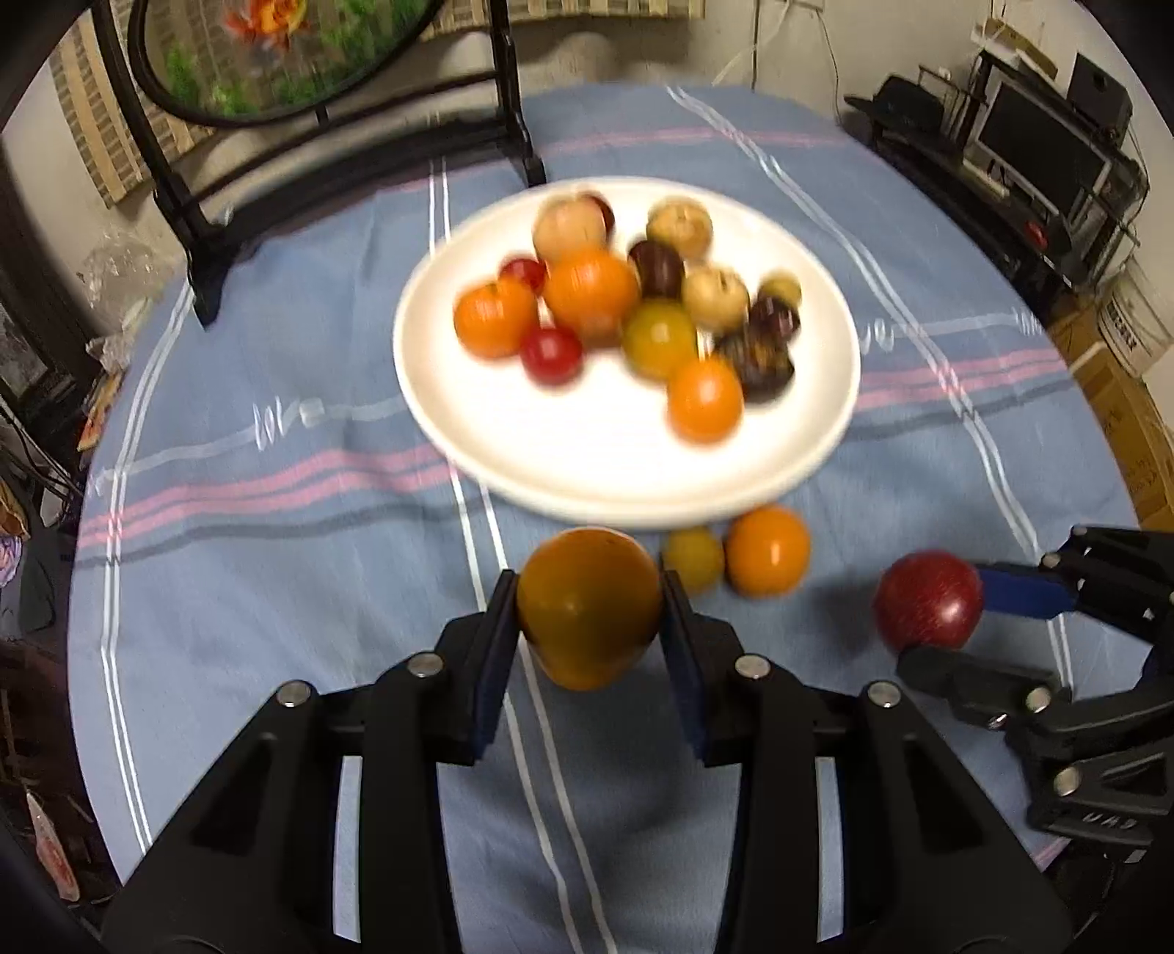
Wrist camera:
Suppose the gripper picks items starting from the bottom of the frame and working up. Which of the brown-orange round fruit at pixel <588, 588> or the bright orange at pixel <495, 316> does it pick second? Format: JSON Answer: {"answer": "the bright orange"}
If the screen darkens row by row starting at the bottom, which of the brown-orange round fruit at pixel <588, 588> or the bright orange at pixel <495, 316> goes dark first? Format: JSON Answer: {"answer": "the brown-orange round fruit"}
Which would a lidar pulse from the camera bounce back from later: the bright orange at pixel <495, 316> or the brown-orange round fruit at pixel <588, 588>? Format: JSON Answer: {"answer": "the bright orange"}
